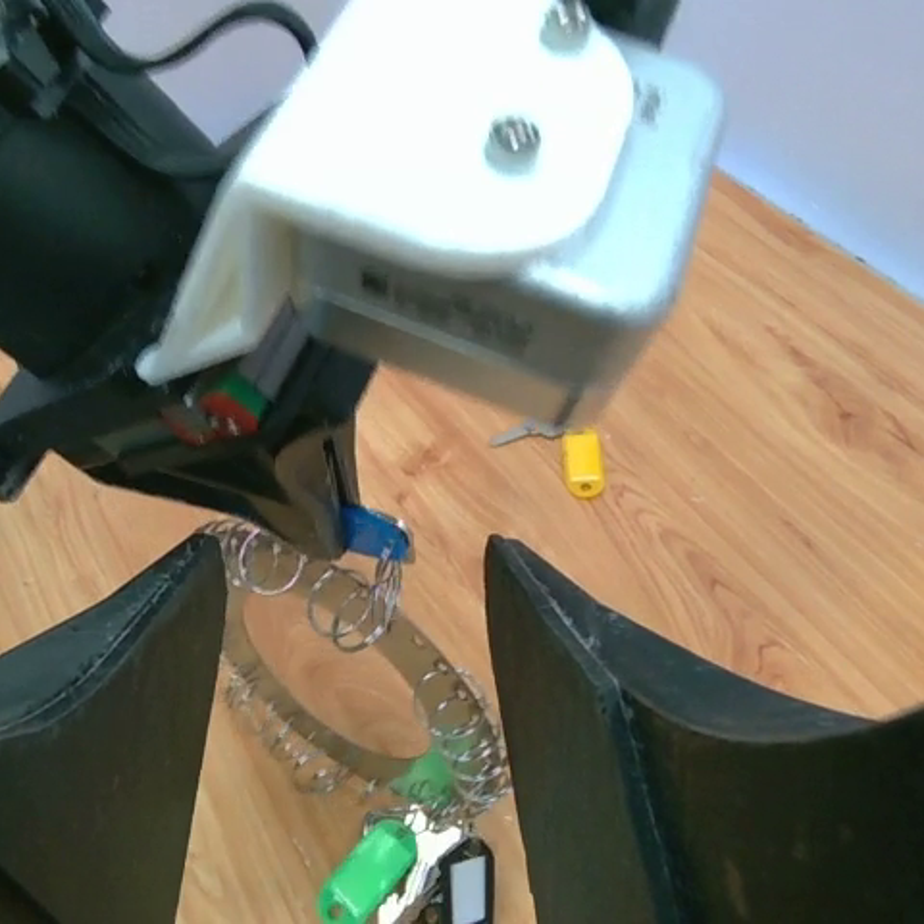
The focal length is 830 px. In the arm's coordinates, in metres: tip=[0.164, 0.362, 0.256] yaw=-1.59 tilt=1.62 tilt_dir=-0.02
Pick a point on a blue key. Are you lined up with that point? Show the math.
Blue key: pixel (378, 534)
Going straight down, the gripper lands at: (328, 557)
Gap right in the picture ≈ 0.013 m
Gap up in the picture ≈ 0.048 m
Picture right, in the arm's axes = (cos(yaw), sin(yaw)) = (cos(-1.59), sin(-1.59)) = (-0.019, -1.000)
Picture up, in the arm's axes = (-sin(yaw), cos(yaw)) = (1.000, -0.019)
Move = gap right · picture right + gap up · picture up = 0.013 · (-0.019, -1.000) + 0.048 · (1.000, -0.019) = (0.048, -0.014) m
Target = tip + move = (0.164, 0.362) + (0.048, -0.014) = (0.212, 0.348) m
Distance to move = √(0.048² + (-0.014)²) = 0.050 m
Lined up (within 0.02 m)? 0.050 ≥ 0.02, so no
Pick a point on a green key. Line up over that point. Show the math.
Green key: pixel (378, 865)
Going straight down, the gripper lands at: (328, 557)
Gap right in the picture ≈ 0.023 m
Gap up in the picture ≈ 0.009 m, ignoring height (the point only appears below the landing spot because of the viewpoint)
Picture right, in the arm's axes = (cos(yaw), sin(yaw)) = (cos(-1.59), sin(-1.59)) = (-0.019, -1.000)
Picture up, in the arm's axes = (-sin(yaw), cos(yaw)) = (1.000, -0.019)
Move = gap right · picture right + gap up · picture up = 0.023 · (-0.019, -1.000) + 0.009 · (1.000, -0.019) = (0.009, -0.023) m
Target = tip + move = (0.164, 0.362) + (0.009, -0.023) = (0.173, 0.339) m
Distance to move = √(0.009² + (-0.023)²) = 0.025 m
Lined up already (within 0.02 m)? 0.025 ≥ 0.02, so no
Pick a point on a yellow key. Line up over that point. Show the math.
Yellow key: pixel (588, 461)
Going straight down, the gripper lands at: (328, 557)
Gap right in the picture ≈ 0.149 m
Gap up in the picture ≈ 0.240 m
Picture right, in the arm's axes = (cos(yaw), sin(yaw)) = (cos(-1.59), sin(-1.59)) = (-0.019, -1.000)
Picture up, in the arm's axes = (-sin(yaw), cos(yaw)) = (1.000, -0.019)
Move = gap right · picture right + gap up · picture up = 0.149 · (-0.019, -1.000) + 0.240 · (1.000, -0.019) = (0.237, -0.154) m
Target = tip + move = (0.164, 0.362) + (0.237, -0.154) = (0.401, 0.208) m
Distance to move = √(0.237² + (-0.154)²) = 0.283 m
Lined up already (within 0.02 m)? 0.283 ≥ 0.02, so no
